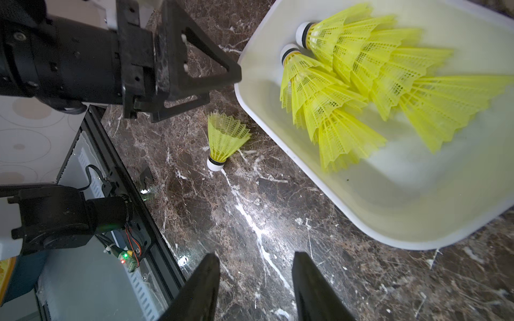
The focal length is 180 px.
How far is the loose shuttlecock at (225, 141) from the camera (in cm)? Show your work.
Actual size: about 6.0 cm
Edges: (208, 141), (246, 141)
Size in pixels = 246 - 208 = 38 px
Distance = focal length * actual size / size in pixels = 180 * 6.0 / 38 = 28.4 cm
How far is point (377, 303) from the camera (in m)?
0.19
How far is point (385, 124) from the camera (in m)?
0.20
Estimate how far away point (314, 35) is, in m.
0.21
